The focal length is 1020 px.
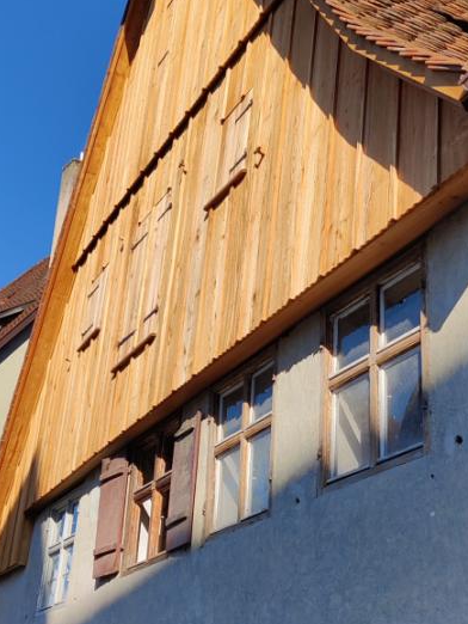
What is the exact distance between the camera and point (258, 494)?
7.31m

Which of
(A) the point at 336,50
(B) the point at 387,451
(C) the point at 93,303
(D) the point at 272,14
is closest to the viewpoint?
(B) the point at 387,451

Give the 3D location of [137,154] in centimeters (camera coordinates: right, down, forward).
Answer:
(-106, -173, 1170)

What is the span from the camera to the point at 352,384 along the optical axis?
6479mm

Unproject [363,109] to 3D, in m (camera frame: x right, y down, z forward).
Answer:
(0.84, -1.30, 6.66)

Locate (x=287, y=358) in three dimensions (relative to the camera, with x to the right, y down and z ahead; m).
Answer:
(0.38, 0.33, 7.30)

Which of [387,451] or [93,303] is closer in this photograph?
[387,451]

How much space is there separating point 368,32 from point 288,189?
68.0 inches

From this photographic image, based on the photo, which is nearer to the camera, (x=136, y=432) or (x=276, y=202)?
(x=276, y=202)

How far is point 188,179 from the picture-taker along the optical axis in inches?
387

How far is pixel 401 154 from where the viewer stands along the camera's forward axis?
5996 mm

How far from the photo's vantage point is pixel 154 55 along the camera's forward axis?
12.0 meters

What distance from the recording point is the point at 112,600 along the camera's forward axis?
31.0 feet

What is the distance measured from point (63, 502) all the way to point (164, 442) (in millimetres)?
3015

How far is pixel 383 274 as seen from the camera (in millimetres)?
6382

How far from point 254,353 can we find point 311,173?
4.87 feet

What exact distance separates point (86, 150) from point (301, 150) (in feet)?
21.4

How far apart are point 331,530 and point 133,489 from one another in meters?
4.08

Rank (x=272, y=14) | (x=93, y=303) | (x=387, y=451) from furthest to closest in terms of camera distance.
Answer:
(x=93, y=303) > (x=272, y=14) > (x=387, y=451)

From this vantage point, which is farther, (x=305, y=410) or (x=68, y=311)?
(x=68, y=311)

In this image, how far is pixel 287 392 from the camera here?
23.4ft

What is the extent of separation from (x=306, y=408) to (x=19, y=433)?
7781 mm

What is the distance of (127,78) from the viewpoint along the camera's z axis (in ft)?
43.2
